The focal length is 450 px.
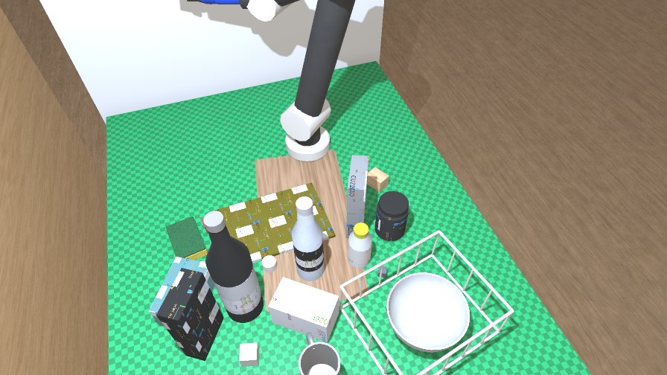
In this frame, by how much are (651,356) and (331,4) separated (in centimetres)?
182.7

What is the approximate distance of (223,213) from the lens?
1054 millimetres

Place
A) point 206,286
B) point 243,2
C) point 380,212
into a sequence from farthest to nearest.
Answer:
point 243,2 > point 380,212 > point 206,286

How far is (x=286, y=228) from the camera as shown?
1.025 m

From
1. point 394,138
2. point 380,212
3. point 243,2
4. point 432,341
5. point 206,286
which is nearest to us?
point 206,286

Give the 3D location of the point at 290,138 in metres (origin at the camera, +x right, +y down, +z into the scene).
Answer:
(-0.113, -0.129, 1.178)

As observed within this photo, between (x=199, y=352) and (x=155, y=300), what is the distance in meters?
0.134

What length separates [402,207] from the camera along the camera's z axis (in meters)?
0.940

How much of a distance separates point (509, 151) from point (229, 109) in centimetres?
170.7

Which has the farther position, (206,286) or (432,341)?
(432,341)

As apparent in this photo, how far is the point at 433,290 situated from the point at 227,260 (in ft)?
1.383

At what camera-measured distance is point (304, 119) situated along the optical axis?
106.3 cm

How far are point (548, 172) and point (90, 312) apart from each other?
2171 millimetres

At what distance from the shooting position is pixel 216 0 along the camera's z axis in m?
1.032

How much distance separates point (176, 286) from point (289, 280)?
0.709 feet

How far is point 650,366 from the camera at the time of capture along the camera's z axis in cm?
170.2

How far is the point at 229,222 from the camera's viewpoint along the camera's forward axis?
103.7 cm

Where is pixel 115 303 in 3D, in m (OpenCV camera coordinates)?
(-0.451, 0.239, 0.919)

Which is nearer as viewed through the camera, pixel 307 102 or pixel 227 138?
pixel 307 102

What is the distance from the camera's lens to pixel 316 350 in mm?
776

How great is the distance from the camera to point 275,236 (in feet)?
3.311

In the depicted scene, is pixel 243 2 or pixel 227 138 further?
pixel 227 138

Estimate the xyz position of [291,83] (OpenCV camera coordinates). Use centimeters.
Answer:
(-13.1, -32.4, 138.9)
